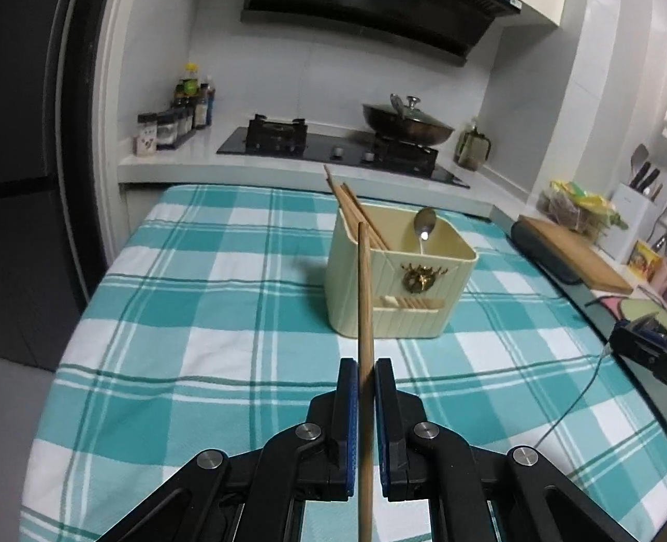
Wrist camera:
I'd like to know how much farther pixel (473, 192) is than the teal plaid cloth at (200, 307) from where the camera is.
~51.1 cm.

Which lies at a shorter distance from the camera: pixel (397, 319) or pixel (213, 374)?
Pixel (213, 374).

I'd like to know the distance between the cream utensil holder at (396, 286) and the teal plaid cloth at (200, 307).
~24.2 cm.

which is deeper the cream utensil holder at (396, 286) or pixel (615, 227)
Pixel (615, 227).

camera to pixel (484, 397) distance pls
~32.9 cm.

distance camera pixel (390, 70)
~110.2 cm.

depth from camera for pixel (145, 299)
~36.9 cm.

distance from pixel (615, 227) to pixel (397, 319)?
~93.8 cm.

